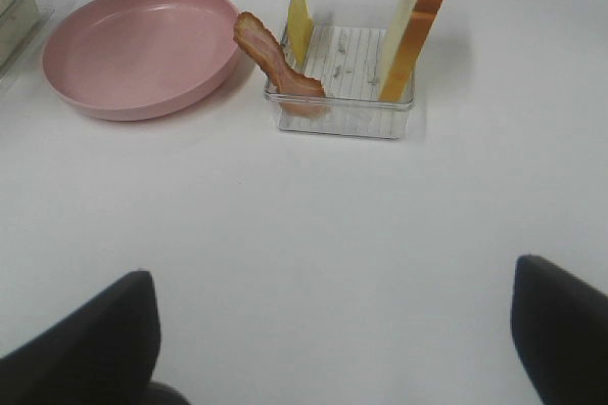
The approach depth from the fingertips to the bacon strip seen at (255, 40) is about 0.35m.
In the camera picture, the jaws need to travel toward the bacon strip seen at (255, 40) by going up.
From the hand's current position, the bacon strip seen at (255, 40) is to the left.
